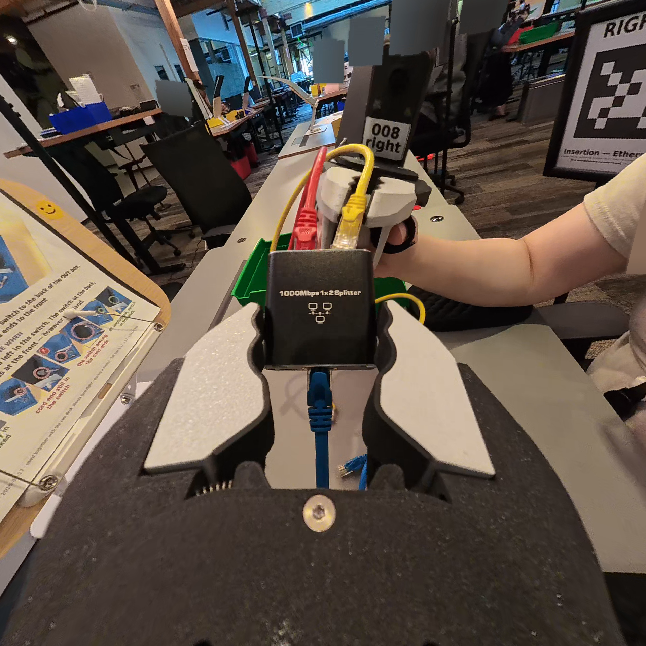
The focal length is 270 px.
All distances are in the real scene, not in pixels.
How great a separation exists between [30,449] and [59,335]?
0.112 m

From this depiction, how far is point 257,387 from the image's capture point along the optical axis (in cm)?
7.9

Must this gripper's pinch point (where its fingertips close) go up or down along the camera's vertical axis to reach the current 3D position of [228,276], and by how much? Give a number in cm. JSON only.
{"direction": "up", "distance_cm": 11.8}

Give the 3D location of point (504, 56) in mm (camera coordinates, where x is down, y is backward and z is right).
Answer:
(-3281, -3335, 2234)

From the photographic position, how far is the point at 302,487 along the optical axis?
12.46 inches

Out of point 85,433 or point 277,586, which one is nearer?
point 277,586

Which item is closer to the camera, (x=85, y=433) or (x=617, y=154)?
(x=85, y=433)

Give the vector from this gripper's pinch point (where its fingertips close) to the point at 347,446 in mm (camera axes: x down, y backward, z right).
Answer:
(164, -195, 31)

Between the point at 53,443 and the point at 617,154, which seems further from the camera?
the point at 617,154

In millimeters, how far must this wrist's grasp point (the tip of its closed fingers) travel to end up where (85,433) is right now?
284

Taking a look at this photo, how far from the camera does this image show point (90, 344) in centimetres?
30.8

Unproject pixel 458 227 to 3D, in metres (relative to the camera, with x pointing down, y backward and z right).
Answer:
(-0.231, -0.655, 0.327)

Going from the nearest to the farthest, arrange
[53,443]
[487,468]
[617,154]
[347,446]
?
1. [487,468]
2. [53,443]
3. [347,446]
4. [617,154]

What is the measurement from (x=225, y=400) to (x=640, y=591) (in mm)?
339

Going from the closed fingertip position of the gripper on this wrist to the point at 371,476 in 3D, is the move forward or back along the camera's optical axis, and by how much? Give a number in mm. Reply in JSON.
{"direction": "forward", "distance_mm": 159}

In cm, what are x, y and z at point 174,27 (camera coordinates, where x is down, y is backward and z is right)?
(-483.6, -443.9, -243.9)

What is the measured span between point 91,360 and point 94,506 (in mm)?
327

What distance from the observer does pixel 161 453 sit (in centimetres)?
6.2

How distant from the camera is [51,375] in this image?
27.0cm

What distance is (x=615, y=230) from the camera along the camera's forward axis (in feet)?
1.039

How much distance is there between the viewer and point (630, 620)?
0.191 metres

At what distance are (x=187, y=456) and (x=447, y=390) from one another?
71 millimetres

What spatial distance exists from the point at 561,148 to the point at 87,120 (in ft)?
8.220

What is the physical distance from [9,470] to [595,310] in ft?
2.847

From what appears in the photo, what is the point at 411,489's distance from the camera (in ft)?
0.223

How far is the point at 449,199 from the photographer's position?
2.318m

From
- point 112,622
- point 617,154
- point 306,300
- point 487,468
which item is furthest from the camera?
point 617,154
